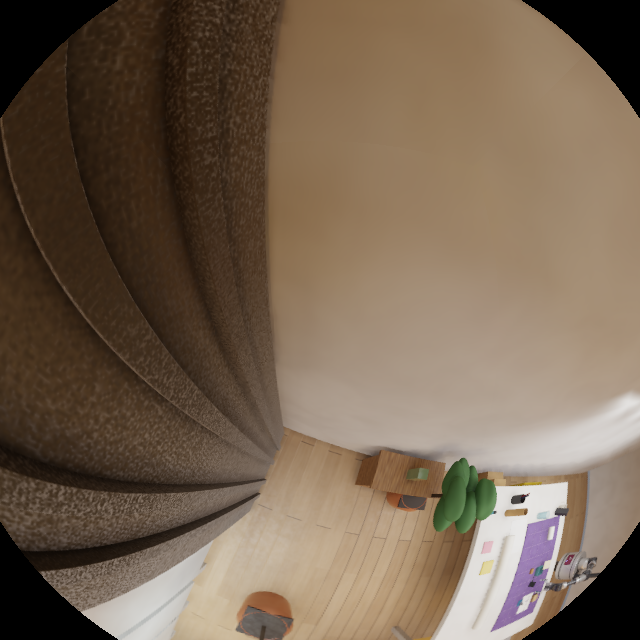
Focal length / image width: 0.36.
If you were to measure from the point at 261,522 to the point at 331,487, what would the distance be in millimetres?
740

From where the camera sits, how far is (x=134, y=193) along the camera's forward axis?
0.135 meters

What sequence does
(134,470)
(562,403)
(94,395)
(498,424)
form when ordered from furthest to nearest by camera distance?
(498,424), (562,403), (134,470), (94,395)

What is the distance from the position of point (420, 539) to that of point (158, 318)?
8.927 ft

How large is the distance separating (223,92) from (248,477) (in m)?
1.454

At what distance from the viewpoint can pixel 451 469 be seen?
1.046 m

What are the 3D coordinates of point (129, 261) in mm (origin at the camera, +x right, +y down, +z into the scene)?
(-185, -57, 161)

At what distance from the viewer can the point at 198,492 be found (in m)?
0.372

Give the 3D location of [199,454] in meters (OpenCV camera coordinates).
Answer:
(-0.279, 0.312, 0.413)

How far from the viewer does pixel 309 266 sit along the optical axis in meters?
0.535

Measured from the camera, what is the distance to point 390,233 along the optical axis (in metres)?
0.405

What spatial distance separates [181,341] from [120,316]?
0.481 ft

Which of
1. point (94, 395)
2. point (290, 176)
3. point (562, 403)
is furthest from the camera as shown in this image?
point (562, 403)

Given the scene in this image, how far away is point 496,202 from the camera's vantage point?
27.4 cm

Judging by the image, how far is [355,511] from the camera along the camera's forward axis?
5.145 ft

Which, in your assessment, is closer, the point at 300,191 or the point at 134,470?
the point at 134,470

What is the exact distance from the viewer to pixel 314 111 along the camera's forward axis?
271mm

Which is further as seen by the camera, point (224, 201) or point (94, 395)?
point (224, 201)

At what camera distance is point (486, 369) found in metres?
0.573

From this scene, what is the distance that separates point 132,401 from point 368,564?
247.2 cm

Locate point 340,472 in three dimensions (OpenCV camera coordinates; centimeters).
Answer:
(19.4, 144.0, 181.5)

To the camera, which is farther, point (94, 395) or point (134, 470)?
point (134, 470)

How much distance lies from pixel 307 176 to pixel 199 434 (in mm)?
568
